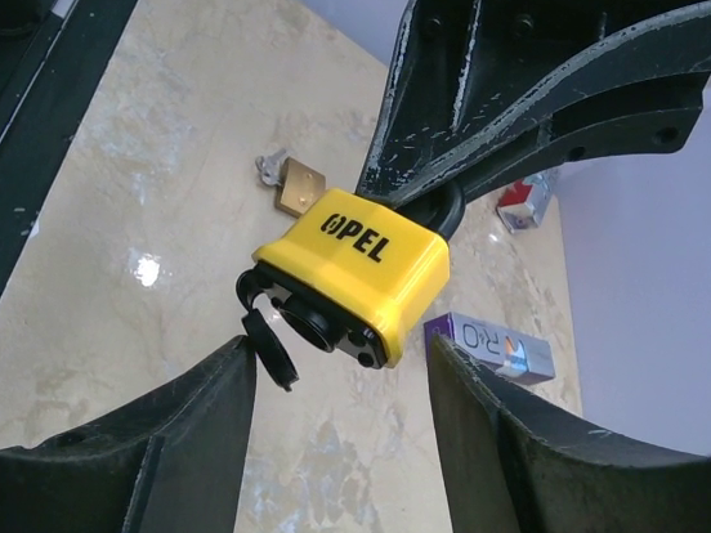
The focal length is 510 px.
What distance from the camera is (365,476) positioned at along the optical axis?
0.443 meters

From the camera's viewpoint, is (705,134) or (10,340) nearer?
(10,340)

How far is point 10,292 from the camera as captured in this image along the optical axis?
32.0cm

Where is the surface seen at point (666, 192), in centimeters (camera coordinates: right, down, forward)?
(45.3, -10.8, 74.3)

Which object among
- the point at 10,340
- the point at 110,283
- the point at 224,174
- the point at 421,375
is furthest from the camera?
the point at 421,375

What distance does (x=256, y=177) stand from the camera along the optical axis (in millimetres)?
482

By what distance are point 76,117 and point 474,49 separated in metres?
0.342

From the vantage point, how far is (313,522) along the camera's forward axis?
0.397 m

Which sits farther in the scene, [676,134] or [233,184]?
[233,184]

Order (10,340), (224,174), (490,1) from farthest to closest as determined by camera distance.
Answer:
(224,174)
(10,340)
(490,1)

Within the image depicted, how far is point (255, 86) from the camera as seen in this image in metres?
0.522

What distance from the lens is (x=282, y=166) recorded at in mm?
501

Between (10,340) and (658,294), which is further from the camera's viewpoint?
(658,294)

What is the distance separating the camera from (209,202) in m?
0.439

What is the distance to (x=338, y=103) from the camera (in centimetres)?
59.7

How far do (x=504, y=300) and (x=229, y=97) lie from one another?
1.395 feet

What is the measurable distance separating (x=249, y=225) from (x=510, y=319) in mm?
385

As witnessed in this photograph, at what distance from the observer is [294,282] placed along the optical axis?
0.447 ft

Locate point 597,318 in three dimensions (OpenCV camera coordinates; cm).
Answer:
(35.8, 7.8, 75.2)

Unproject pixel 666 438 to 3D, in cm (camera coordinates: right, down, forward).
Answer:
(38.4, 21.2, 61.8)

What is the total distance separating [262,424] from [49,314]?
17.4cm

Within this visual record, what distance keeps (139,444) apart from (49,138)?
1.245ft

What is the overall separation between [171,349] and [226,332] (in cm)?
4.7
